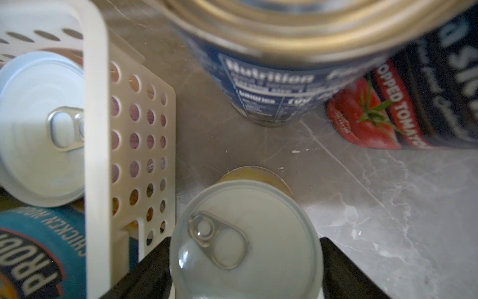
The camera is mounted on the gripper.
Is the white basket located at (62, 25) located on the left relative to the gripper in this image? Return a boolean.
true
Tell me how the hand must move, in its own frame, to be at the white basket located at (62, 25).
3.2 in to the left, 4.0 in up, 1.0 in forward
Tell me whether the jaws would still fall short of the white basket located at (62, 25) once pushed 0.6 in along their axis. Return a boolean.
true
